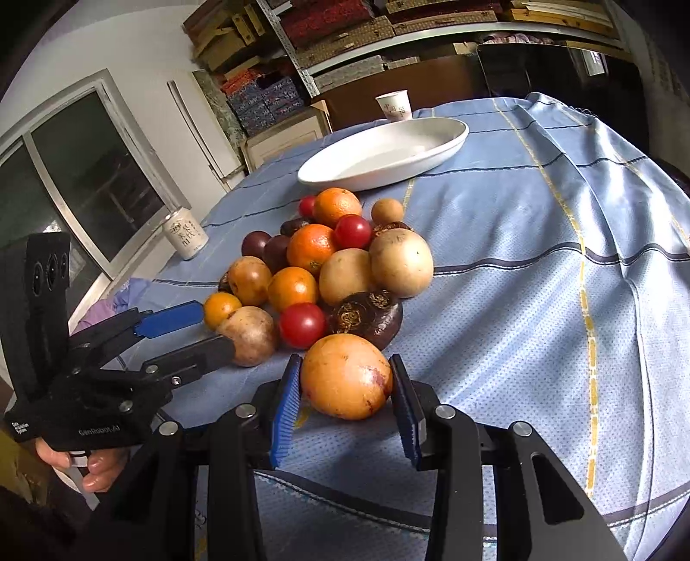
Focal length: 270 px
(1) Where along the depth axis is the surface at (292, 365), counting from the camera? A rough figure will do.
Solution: 11 cm
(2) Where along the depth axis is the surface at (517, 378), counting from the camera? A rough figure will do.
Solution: 11 cm
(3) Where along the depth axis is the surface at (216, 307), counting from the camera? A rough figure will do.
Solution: 21 cm
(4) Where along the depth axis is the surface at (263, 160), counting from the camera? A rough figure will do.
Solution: 150 cm
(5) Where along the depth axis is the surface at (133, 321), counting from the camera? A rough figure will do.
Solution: 16 cm
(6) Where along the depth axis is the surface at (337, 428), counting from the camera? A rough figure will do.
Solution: 12 cm
